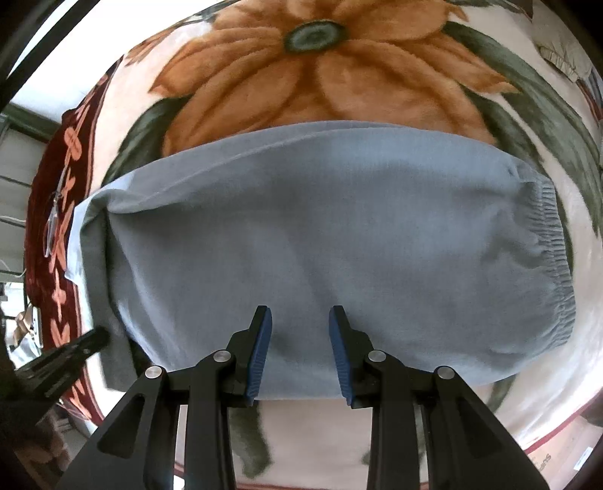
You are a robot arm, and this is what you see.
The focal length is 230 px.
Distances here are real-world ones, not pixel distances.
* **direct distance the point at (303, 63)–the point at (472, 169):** 0.211m
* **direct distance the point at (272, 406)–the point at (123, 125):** 0.445m
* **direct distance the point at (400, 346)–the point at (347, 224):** 0.078m
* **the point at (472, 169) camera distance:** 0.108m
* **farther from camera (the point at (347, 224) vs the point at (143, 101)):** The point at (143, 101)
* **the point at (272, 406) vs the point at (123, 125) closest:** The point at (272, 406)
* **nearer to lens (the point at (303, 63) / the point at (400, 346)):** The point at (400, 346)
